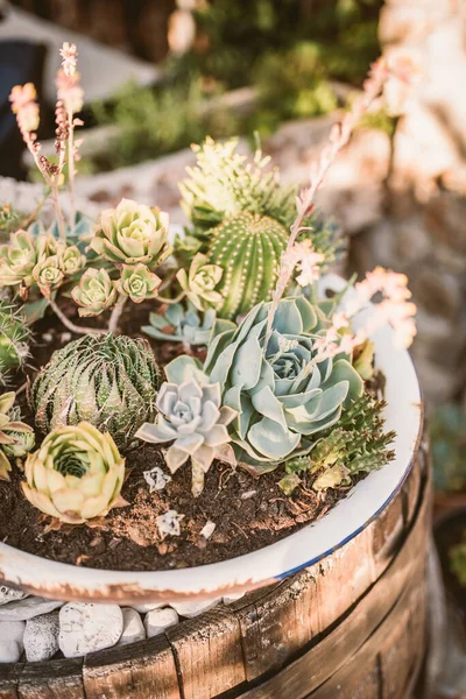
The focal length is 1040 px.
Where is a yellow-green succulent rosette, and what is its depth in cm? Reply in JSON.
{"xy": [75, 474], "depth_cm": 89.6}
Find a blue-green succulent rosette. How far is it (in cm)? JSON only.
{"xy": [275, 382], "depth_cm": 92.4}
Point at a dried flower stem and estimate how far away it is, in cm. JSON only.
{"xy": [320, 173], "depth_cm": 81.1}
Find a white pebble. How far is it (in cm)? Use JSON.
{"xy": [89, 628], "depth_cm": 92.3}
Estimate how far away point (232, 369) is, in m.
0.937
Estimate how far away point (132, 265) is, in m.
0.943
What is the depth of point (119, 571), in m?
0.884
